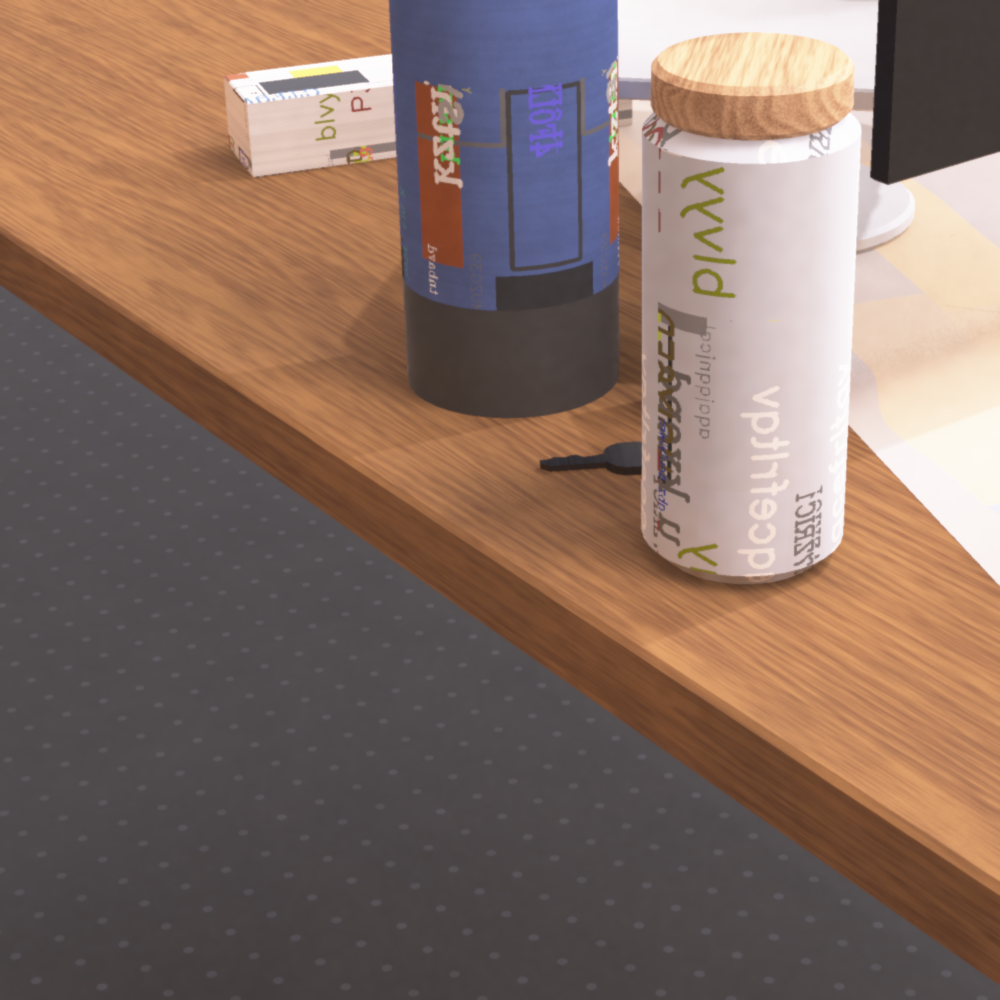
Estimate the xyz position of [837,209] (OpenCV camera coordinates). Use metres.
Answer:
(0.093, -0.080, 0.647)

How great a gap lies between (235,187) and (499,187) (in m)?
0.285

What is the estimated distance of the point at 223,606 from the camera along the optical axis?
1.929m

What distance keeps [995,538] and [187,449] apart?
1.546m

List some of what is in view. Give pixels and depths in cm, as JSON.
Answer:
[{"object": "key", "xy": [610, 459], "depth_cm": 76.8}]

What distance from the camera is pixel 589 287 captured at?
795mm

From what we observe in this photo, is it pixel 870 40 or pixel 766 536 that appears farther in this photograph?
pixel 870 40

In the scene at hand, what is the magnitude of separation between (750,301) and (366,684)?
1193 mm

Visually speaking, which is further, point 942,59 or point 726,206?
point 942,59

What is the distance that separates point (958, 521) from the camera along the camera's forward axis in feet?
2.390

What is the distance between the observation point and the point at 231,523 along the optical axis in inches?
81.12

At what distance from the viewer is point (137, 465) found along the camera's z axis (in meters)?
2.169

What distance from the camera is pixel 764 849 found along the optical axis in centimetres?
160.7

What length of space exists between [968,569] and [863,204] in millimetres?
295

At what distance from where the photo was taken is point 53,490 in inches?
83.77

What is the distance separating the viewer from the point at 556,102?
0.758 metres

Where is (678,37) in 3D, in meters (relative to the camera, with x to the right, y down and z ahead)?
(0.066, -0.170, 0.862)

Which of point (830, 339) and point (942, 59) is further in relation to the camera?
point (942, 59)
